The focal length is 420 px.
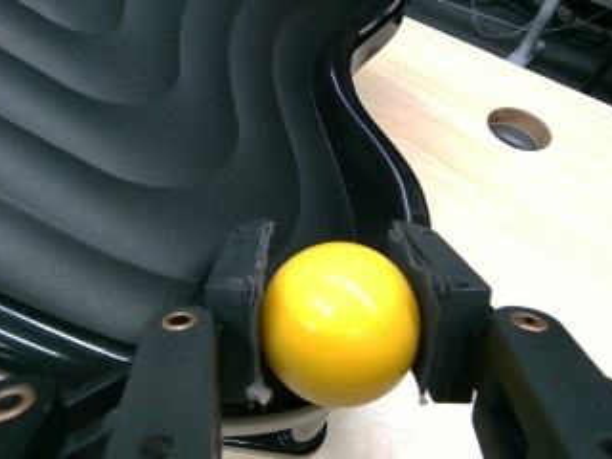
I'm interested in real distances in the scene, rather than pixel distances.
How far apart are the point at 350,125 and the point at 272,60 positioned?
0.04 metres

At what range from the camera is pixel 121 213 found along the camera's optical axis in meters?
0.11

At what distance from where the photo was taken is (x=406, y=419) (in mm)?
200

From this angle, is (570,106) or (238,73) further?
(570,106)

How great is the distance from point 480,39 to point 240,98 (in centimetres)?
170.1

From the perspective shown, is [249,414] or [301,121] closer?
[249,414]

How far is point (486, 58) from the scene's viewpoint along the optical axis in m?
0.39

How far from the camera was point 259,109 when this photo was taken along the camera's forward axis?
0.528 feet

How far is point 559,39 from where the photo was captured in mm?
1595

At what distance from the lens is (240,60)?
0.16 metres

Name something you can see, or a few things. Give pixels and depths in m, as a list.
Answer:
- yellow knob (339,320): 0.077 m

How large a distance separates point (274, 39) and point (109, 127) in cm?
8.6

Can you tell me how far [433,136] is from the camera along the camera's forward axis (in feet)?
1.04

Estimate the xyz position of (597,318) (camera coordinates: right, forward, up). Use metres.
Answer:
(0.166, 0.241, -0.051)

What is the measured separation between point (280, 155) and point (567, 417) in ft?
0.41

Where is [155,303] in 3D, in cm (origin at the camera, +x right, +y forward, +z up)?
(-3.4, 9.4, -1.7)

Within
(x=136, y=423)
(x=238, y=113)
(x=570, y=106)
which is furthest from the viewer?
(x=570, y=106)

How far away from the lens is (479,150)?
12.32 inches
